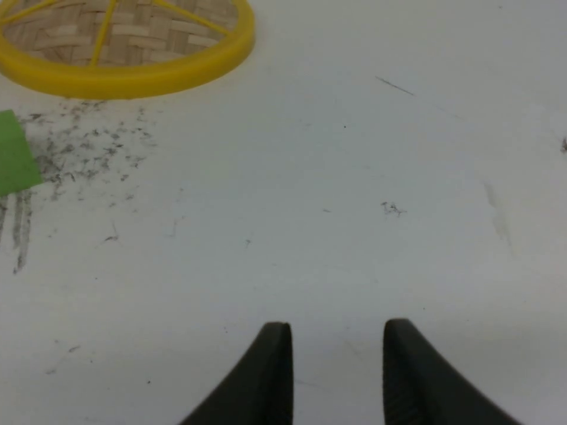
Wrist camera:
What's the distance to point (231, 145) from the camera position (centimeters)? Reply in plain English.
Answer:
Relative to the camera, point (231, 145) sits at a depth of 32.8 cm.
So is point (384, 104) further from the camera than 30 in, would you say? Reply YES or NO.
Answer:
NO
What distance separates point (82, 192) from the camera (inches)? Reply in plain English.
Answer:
The distance between the lens and point (82, 192) is 11.5 in.
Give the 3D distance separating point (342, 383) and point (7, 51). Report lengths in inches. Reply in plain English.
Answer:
The vector from point (342, 383) to point (7, 51) has a length of 12.1 in.
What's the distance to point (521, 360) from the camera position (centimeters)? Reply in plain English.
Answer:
The distance between the lens and point (521, 360) is 22.8 cm.
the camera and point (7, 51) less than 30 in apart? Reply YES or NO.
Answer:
YES
